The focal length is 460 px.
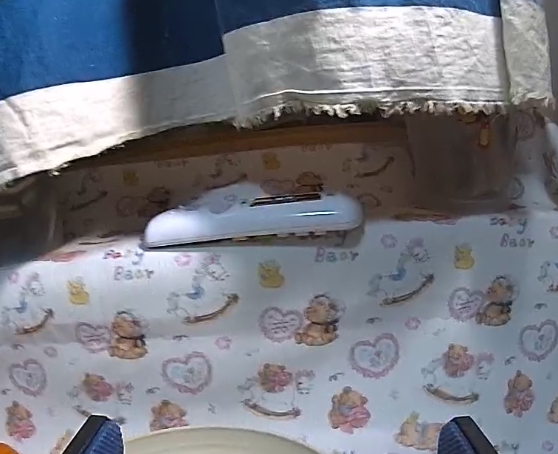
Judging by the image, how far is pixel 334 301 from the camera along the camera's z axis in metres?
0.292

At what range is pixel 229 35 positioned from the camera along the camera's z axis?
0.782ft

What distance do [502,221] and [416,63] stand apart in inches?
5.50

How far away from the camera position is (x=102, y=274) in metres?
0.287

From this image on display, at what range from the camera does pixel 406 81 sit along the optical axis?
0.213 metres

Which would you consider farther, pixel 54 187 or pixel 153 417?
pixel 54 187

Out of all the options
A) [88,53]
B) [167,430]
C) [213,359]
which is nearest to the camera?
[88,53]

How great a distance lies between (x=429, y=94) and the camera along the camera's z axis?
214 mm

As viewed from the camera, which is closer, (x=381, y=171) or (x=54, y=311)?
(x=54, y=311)

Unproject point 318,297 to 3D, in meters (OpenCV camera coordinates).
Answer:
(0.026, 0.045, 0.291)

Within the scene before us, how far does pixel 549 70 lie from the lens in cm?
19.9

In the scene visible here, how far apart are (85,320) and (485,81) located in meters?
0.292

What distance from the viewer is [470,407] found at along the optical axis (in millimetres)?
288

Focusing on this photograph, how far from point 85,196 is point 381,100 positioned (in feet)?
0.985

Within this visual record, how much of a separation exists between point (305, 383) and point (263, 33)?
0.748 ft

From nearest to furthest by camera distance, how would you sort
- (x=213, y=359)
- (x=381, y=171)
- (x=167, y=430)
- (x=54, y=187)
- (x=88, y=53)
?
1. (x=88, y=53)
2. (x=167, y=430)
3. (x=213, y=359)
4. (x=54, y=187)
5. (x=381, y=171)

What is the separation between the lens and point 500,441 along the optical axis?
277 mm

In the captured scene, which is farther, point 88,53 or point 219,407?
point 219,407

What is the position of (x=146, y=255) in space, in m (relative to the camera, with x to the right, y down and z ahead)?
(-0.087, 0.017, 0.290)

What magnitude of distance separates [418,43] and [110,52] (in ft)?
0.625

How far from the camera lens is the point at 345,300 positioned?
0.292m

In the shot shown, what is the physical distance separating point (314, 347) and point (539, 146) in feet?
0.799

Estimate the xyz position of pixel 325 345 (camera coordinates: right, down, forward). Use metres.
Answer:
(0.032, 0.080, 0.299)
